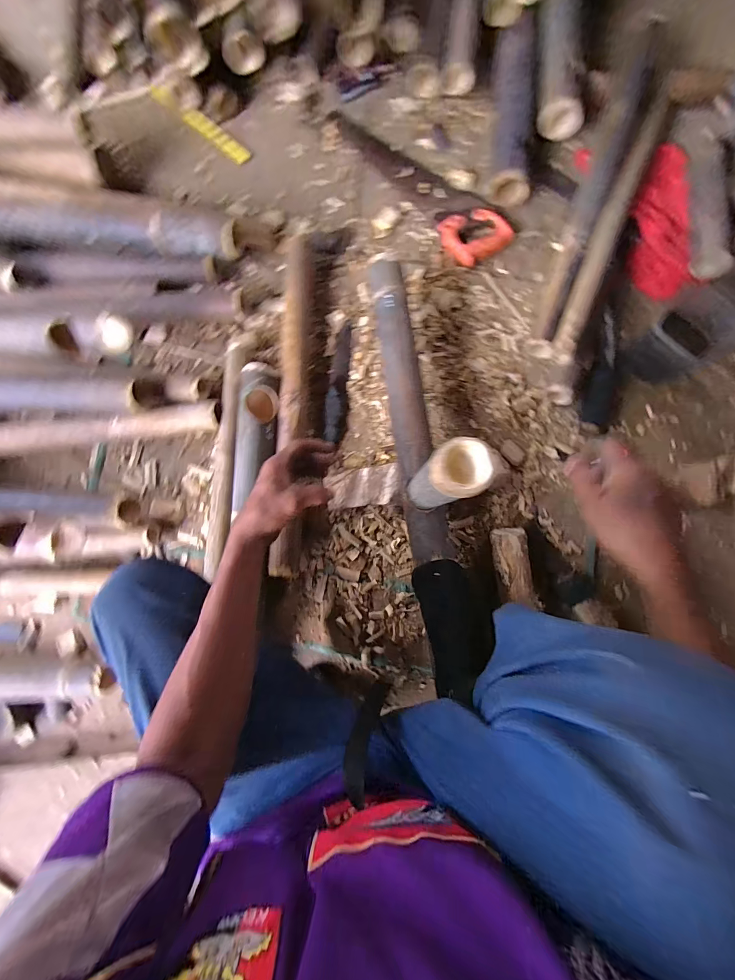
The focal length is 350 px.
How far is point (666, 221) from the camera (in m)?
0.686
